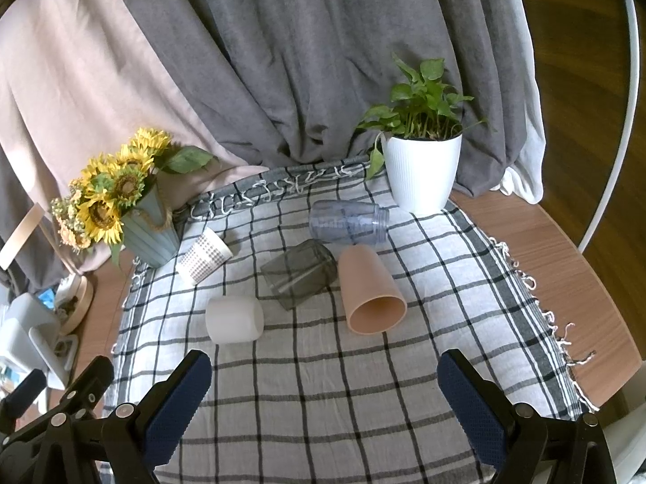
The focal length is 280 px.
To pick up the tan cup at (368, 315), how wide is it across?
approximately 6.6 cm
Tell me how far into the scene the tan cup at (368, 315) sits, measured from the camera.
approximately 34.9 cm
Which has the lower depth value, the white plant pot at (420, 168) or the checked cloth at (316, 420)?
the checked cloth
Need depth of the green plant at (422, 107) from the camera.
approximately 35.1 cm
